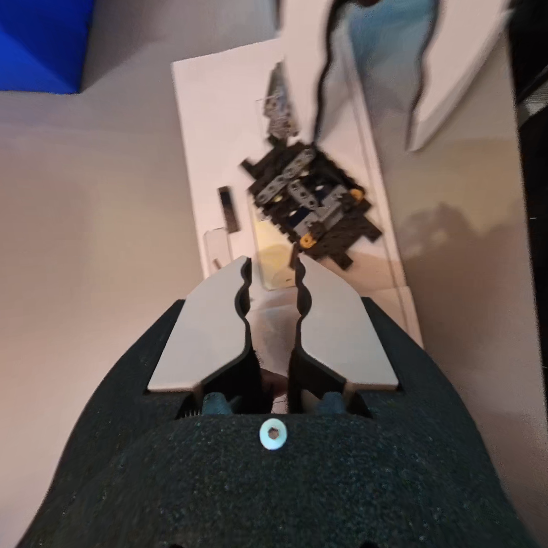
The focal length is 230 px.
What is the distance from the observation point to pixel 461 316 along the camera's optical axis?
14.1cm

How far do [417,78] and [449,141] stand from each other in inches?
1.93

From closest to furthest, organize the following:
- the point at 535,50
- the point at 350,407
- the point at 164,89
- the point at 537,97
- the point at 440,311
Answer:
the point at 350,407 → the point at 440,311 → the point at 164,89 → the point at 535,50 → the point at 537,97

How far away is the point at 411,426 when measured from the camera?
5.4 centimetres

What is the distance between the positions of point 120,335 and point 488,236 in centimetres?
25.2

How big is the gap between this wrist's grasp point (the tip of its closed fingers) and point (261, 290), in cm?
2.3

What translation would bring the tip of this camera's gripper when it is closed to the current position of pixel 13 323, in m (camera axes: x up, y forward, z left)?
(-0.045, 0.027, 0.194)

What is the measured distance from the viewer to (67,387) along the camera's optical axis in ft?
0.54

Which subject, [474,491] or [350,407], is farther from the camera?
[350,407]

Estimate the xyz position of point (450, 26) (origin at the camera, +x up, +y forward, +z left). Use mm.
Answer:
(102, 94, -73)

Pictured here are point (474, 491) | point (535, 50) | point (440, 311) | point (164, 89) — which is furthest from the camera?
point (535, 50)

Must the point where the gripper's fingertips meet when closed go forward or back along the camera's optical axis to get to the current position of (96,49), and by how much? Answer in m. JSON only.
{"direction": "forward", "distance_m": 0.038}

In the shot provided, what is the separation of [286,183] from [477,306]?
14.1 centimetres

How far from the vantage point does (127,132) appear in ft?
0.57

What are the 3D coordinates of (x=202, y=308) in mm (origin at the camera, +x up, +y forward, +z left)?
(-14, 90, 28)

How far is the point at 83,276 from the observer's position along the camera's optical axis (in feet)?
0.55

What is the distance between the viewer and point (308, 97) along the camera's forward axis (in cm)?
12.6

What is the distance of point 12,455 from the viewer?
6.42 inches

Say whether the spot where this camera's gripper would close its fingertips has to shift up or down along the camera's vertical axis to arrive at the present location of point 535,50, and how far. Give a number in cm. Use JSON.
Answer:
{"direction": "up", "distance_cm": 20.9}

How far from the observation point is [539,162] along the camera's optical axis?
177mm

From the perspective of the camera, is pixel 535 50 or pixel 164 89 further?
pixel 535 50

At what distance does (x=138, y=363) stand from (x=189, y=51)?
22.3 cm

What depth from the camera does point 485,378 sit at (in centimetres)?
13.7

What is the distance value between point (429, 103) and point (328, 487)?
0.16m

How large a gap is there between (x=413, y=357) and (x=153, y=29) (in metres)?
0.28

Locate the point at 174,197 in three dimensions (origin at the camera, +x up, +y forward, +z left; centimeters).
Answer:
(5.6, 16.7, 7.2)

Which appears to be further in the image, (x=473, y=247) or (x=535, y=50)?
(x=535, y=50)
